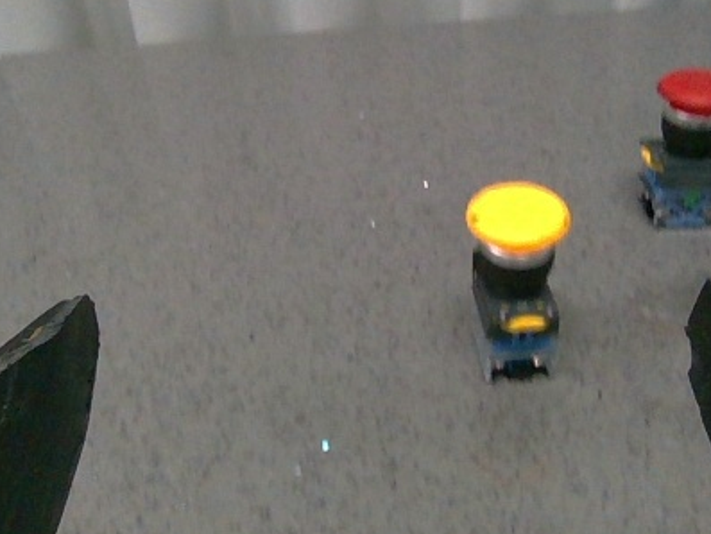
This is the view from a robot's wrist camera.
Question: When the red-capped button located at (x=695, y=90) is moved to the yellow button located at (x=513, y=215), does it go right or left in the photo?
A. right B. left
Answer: B.

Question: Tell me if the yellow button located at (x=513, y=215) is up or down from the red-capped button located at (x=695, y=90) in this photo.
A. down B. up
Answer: A.

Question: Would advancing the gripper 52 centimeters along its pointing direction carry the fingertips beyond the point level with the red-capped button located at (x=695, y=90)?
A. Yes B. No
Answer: A.

